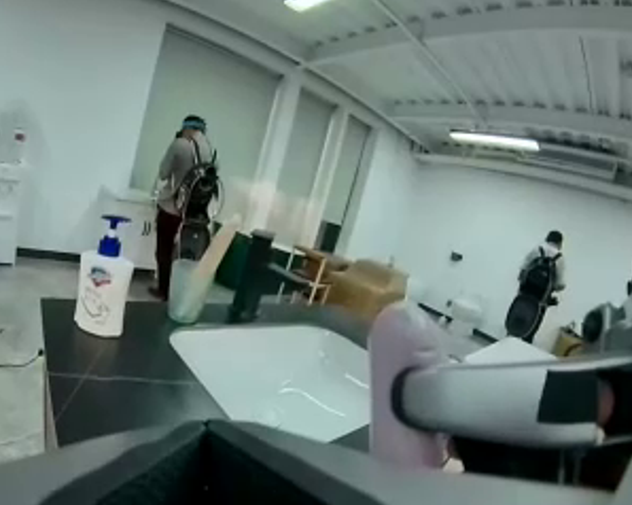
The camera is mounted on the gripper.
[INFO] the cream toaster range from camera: Not in the image.
